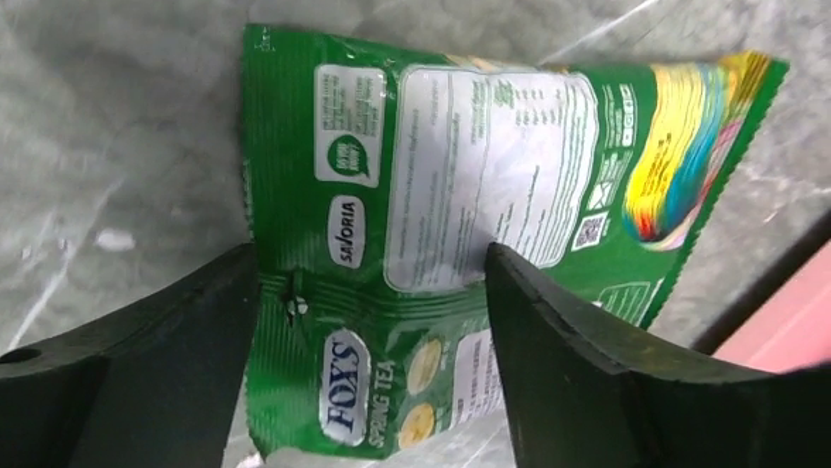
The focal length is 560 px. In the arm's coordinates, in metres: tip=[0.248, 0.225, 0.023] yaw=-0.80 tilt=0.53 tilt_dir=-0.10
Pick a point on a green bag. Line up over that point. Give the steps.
Green bag: at (393, 161)
Going straight down, the gripper lands at: (370, 257)
Gap right in the picture ≈ 0.004 m
Gap up in the picture ≈ 0.033 m
Picture right, in the arm's axes = (cos(yaw), sin(yaw)) = (cos(-0.80), sin(-0.80)) = (0.697, -0.717)
Picture up, in the arm's axes = (-sin(yaw), cos(yaw)) = (0.717, 0.697)
Move = gap right × picture right + gap up × picture up = 0.004 × (0.697, -0.717) + 0.033 × (0.717, 0.697) = (0.026, 0.020) m
New position = tip + move = (0.248, 0.225) + (0.026, 0.020) = (0.274, 0.245) m
Length of the move = √(0.026² + 0.020²) = 0.033 m
Lined up already (within 0.02 m)? 0.033 ≥ 0.02, so no
